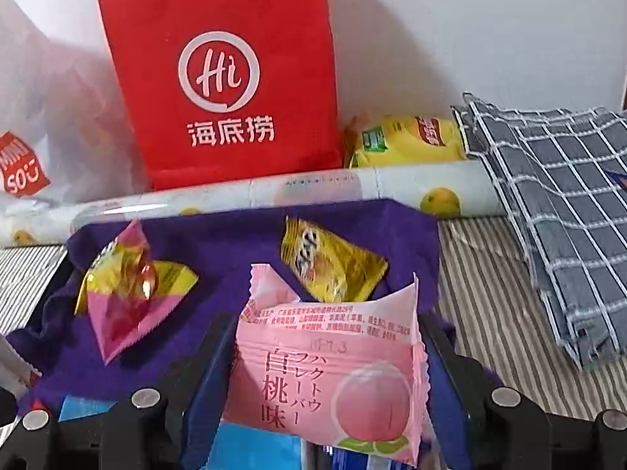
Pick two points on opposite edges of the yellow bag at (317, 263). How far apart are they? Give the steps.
True size: about 8.5 cm
Edge pixels: (281, 245), (374, 291)
Size in pixels = sqrt((374 - 281)^2 + (291 - 245)^2) = 104 px
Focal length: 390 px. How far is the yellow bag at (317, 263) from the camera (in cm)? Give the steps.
Depth = focal length * true size / size in pixels = 390 * 8.5 / 104 = 31.9 cm
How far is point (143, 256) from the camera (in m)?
0.291
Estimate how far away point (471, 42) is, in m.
0.446
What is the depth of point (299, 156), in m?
0.405
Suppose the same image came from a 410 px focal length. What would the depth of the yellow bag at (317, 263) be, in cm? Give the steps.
Depth = focal length * true size / size in pixels = 410 * 8.5 / 104 = 33.5 cm
